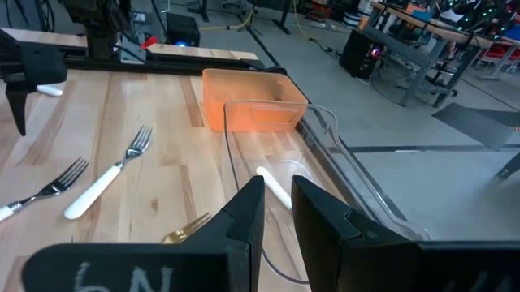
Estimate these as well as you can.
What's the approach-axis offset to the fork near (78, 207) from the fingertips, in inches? About 6.1 inches.
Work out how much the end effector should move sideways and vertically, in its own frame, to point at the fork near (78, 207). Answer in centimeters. You'd move 21.3 centimeters left and 11.5 centimeters down.
